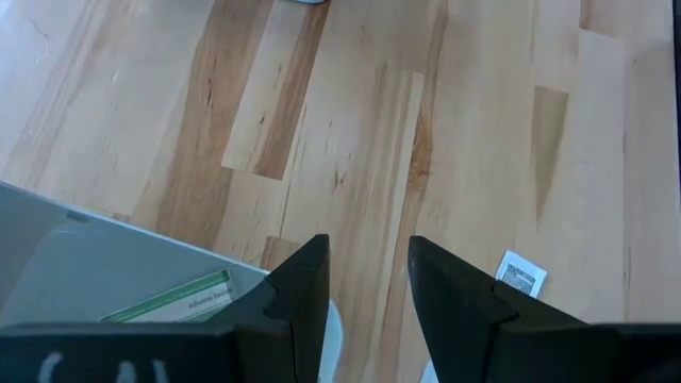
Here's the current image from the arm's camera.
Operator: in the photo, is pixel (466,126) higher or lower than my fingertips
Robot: Higher
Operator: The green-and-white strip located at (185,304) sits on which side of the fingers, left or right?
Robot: Left
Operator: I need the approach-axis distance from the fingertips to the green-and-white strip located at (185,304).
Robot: Approx. 78 millimetres
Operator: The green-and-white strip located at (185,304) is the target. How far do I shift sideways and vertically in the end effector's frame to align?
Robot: 107 millimetres left and 81 millimetres down
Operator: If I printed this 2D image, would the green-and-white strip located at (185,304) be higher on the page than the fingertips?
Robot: No
